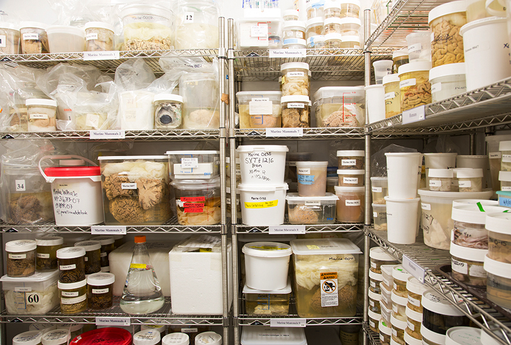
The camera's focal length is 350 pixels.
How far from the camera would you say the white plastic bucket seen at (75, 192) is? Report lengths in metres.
1.391 m
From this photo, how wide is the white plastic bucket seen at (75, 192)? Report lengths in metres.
0.207 m
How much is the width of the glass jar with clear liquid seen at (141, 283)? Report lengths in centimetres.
14.1 cm
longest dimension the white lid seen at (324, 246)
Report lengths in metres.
0.271 m
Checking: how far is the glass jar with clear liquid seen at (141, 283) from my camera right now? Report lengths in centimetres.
141.0 cm
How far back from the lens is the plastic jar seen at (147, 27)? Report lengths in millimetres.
1382 mm
